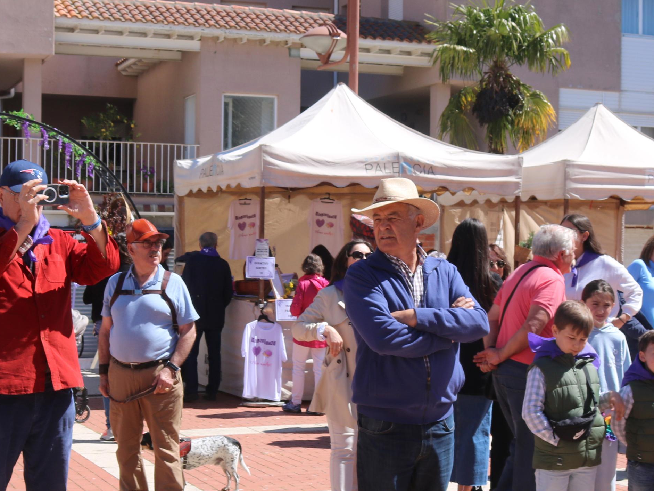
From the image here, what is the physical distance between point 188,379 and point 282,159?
281cm

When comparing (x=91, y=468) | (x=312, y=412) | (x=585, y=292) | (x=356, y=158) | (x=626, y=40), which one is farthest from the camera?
(x=626, y=40)

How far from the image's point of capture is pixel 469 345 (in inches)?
296

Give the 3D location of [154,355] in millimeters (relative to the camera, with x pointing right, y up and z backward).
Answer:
(-1045, -665, -7005)

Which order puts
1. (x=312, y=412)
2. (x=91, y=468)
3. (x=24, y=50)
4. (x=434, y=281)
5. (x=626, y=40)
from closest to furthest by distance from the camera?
(x=434, y=281) < (x=312, y=412) < (x=91, y=468) < (x=24, y=50) < (x=626, y=40)

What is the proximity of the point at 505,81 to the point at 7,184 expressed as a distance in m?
19.3

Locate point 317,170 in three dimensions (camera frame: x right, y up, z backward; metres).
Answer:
(-0.10, 0.82, -12.86)

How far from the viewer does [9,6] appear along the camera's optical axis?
75.7ft

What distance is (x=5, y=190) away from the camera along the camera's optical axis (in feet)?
16.2

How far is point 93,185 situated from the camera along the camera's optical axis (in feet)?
79.1

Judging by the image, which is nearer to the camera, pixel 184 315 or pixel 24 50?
pixel 184 315

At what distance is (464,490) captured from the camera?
24.3ft

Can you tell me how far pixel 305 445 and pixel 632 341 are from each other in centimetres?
302

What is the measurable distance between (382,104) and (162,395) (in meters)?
21.7

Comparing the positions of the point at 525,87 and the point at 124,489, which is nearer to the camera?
the point at 124,489

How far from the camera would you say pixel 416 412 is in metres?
4.63

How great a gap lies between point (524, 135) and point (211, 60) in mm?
6640

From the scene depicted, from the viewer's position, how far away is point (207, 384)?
43.8ft

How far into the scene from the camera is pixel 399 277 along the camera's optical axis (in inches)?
188

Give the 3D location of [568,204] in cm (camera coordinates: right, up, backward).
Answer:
(322, 55, -1557)

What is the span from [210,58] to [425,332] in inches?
802

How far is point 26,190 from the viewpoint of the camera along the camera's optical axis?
15.9 feet

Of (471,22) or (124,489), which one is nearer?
(124,489)
